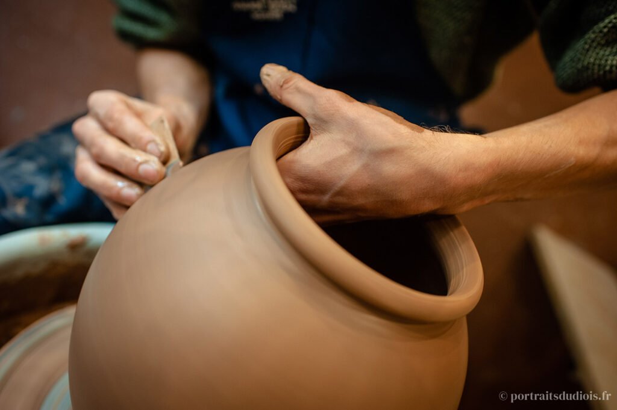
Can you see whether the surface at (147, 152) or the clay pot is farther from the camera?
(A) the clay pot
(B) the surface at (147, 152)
B
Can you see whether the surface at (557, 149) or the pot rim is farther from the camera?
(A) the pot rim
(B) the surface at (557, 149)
B
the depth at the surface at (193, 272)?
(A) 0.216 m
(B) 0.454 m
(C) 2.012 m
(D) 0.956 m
B
